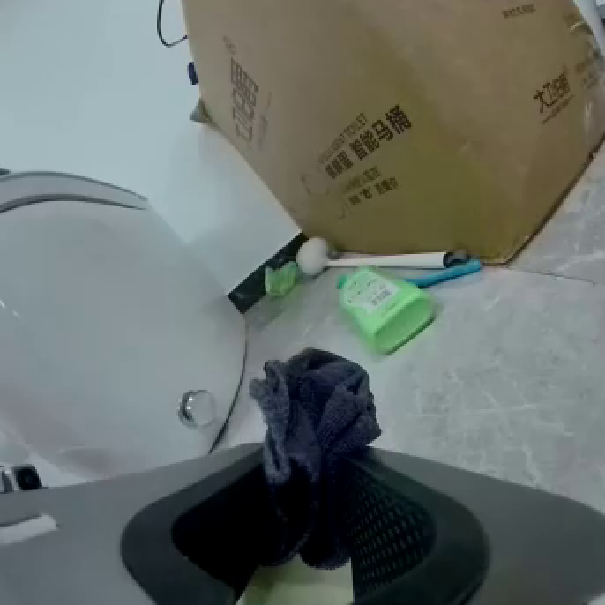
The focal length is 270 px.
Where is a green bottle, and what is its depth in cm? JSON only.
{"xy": [390, 311], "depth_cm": 26.9}
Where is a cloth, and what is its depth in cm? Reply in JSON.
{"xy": [316, 399], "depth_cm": 10.0}
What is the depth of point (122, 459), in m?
0.260
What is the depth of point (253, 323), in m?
0.798
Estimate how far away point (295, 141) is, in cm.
44.2
